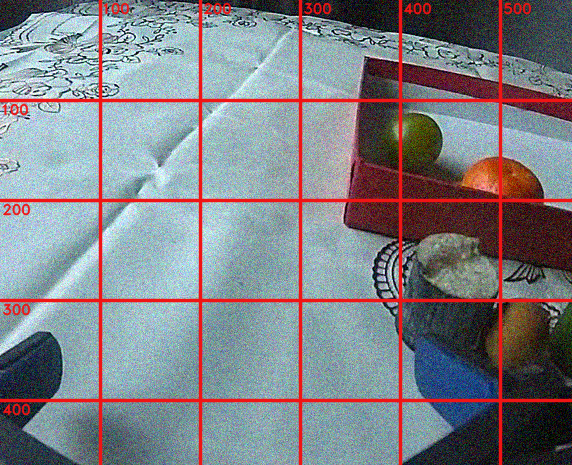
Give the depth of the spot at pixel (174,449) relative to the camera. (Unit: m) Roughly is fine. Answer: 0.14 metres.
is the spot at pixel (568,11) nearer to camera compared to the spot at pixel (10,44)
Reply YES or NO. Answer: NO.
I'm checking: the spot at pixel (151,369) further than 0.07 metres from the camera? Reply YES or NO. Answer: YES.
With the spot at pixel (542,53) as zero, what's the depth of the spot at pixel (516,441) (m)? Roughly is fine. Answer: -0.99 metres.
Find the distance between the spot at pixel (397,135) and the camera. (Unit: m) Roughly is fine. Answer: 0.29 metres.
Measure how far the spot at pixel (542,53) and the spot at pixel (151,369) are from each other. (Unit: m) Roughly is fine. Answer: 1.19 metres.
